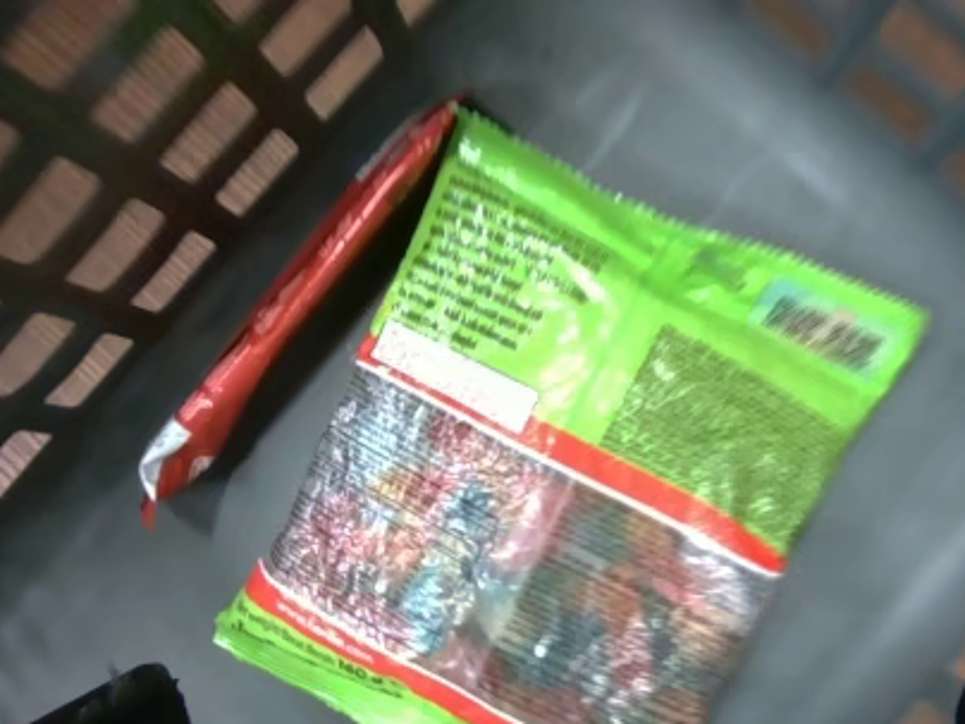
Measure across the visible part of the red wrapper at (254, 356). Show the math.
Real size ≈ 13.9 cm
Edges: (143, 501), (449, 104)
Size in pixels = √((449 - 143)² + (501 - 104)²) = 501 px
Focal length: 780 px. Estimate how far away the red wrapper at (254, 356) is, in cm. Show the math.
Distance = focal length · real size / size in pixels = 780 · 13.9 / 501 = 21.6 cm
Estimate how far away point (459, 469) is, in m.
0.21
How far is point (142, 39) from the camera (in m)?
0.16
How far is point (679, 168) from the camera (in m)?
0.23
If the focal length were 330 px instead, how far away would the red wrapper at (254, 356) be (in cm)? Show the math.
Distance = focal length · real size / size in pixels = 330 · 13.9 / 501 = 9.2 cm
